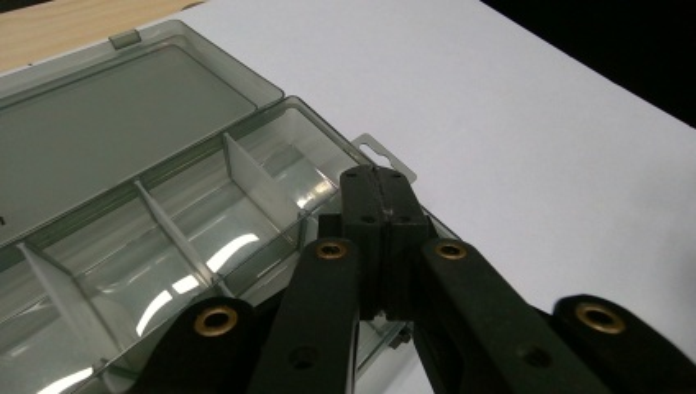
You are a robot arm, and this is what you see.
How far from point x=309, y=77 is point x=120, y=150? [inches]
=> 5.6 inches
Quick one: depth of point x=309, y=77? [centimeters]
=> 27.9 centimeters
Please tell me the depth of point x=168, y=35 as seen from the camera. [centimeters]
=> 26.1 centimeters
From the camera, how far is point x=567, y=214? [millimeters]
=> 253 millimeters
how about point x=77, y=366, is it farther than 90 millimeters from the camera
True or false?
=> true
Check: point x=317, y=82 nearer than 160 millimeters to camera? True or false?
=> false
